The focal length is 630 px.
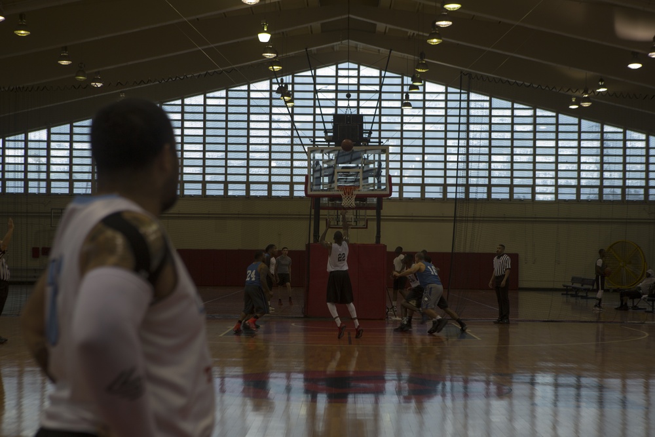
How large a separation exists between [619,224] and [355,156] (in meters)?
14.8

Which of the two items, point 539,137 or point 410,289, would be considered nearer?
point 410,289

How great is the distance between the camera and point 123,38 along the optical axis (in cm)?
2058

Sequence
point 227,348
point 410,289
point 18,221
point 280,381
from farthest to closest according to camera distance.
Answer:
point 18,221
point 410,289
point 227,348
point 280,381

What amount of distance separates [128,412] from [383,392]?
6.08 metres

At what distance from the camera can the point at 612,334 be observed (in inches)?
513

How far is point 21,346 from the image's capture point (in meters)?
10.3

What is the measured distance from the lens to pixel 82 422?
1.32 m

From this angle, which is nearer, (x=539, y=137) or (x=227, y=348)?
(x=227, y=348)

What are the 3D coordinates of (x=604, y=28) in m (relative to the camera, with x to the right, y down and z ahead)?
(7.42, -5.08, 16.95)

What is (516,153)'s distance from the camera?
27.2m

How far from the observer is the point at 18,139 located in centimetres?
2533

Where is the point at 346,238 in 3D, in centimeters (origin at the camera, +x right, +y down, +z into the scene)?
(36, 36, 1175)

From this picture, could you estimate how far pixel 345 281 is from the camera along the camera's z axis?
1120cm

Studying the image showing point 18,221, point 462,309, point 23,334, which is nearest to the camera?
point 23,334

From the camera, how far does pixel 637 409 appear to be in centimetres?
640

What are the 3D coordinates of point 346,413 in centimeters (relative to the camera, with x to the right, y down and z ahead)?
(18, 186, 603)

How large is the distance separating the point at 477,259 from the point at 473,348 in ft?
55.7

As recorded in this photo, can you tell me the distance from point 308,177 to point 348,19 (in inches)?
291

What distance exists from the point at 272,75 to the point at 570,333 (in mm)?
17022

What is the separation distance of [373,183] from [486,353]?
7430mm

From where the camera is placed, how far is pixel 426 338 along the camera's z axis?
11.9 meters

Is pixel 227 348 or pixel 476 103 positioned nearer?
pixel 227 348
